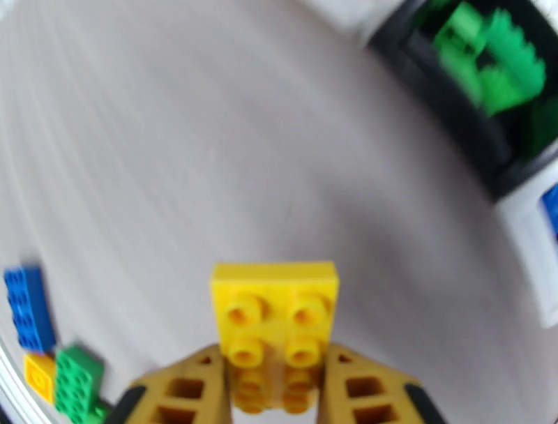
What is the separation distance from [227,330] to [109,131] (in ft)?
0.515

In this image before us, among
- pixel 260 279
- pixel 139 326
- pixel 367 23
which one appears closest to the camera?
pixel 260 279

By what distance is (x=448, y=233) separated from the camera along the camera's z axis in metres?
0.158

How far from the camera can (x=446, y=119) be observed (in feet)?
0.439

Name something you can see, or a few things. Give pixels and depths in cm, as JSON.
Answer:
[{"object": "yellow lego", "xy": [274, 314], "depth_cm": 7.2}]

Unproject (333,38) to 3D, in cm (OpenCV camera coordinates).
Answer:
(3.9, -11.9, 16.8)

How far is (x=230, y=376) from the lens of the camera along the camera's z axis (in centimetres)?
7.8

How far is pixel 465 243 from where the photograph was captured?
157mm

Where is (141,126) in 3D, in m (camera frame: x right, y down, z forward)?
(-0.084, -0.055, 0.163)

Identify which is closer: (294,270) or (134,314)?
(294,270)

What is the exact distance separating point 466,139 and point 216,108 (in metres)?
0.147

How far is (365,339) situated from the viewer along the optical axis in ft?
0.502

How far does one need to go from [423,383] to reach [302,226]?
0.137 meters

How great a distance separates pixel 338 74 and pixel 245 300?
0.153 meters

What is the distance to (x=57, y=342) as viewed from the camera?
0.151m

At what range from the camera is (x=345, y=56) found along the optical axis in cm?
16.7

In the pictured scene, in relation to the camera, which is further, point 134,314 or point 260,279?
point 134,314

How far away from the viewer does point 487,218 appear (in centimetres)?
15.9
